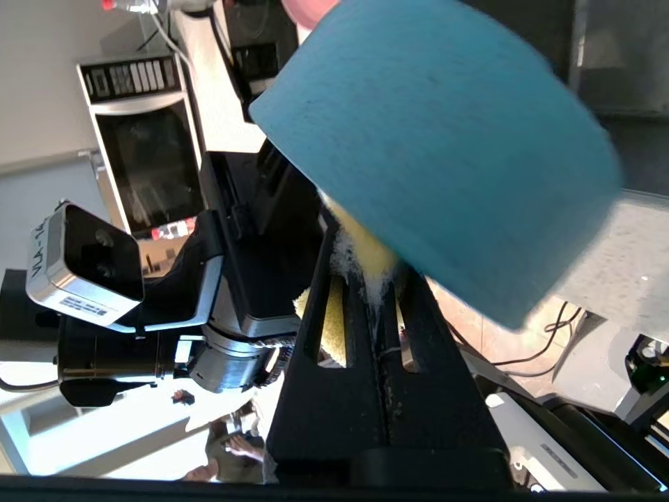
how far away is pixel (601,471) from the camera in this shot
I need it in inches. Approximately 18.8 inches.
I'm checking: pixel (195,138) further than 100 inches from the camera? (yes/no) no
How far from the camera would you say pixel (586,53) is? I need it in inches. It's about 20.4 inches away.
which one closer to camera, pixel (628,256) or pixel (136,187)? Pixel (628,256) is nearer.
Could you figure out which of pixel (341,176) and pixel (181,85) is farther away? I think pixel (181,85).
Can you measure pixel (136,187) to pixel (341,176)? I need it in inches. approx 60.9 inches
